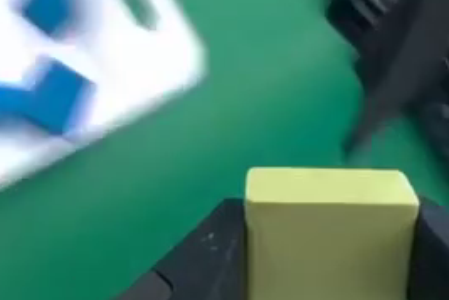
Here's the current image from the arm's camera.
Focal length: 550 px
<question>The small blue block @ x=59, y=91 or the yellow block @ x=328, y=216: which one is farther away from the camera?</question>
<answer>From the camera's viewpoint, the farther of the small blue block @ x=59, y=91 and the yellow block @ x=328, y=216 is the small blue block.</answer>
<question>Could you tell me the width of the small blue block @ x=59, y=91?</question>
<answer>The physical width of the small blue block @ x=59, y=91 comes out to 1.0 in.</answer>
